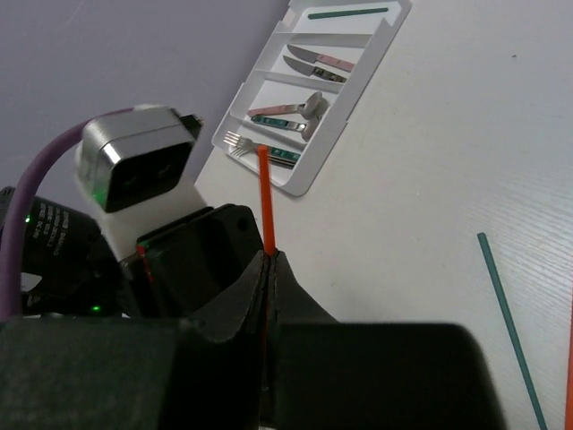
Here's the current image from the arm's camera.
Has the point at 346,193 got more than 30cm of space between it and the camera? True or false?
True
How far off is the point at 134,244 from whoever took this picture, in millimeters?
182
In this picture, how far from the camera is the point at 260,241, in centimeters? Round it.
20
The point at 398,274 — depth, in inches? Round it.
15
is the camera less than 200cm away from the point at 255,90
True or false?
True
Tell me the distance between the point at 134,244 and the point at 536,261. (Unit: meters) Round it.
0.33
